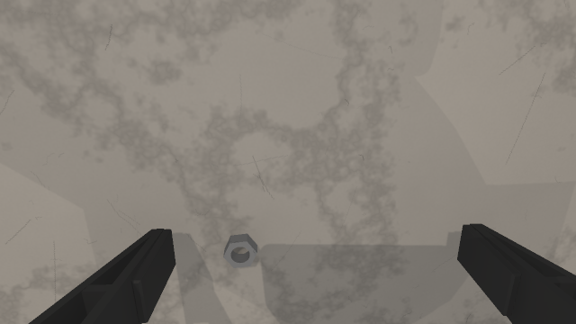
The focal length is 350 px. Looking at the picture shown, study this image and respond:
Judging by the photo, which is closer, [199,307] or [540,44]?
[540,44]

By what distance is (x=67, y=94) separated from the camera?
9.8cm

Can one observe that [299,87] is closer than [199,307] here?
Yes

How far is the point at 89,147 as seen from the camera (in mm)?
103

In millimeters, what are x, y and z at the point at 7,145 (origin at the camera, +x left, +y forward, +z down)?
(81, 101, -5)

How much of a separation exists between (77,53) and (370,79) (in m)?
0.082

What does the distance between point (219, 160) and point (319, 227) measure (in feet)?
0.134

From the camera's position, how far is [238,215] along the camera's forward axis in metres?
0.115

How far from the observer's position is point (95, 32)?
3.67 inches

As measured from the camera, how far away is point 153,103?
10.1 cm

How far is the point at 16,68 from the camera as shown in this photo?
95 millimetres

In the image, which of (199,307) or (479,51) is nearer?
(479,51)

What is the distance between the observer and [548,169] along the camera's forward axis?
12.0 cm

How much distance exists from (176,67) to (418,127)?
0.246 ft

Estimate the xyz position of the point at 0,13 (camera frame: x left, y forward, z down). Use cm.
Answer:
(7.4, 9.0, -3.8)

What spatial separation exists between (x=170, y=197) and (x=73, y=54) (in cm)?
4.8

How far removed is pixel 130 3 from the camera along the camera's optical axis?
0.300 feet
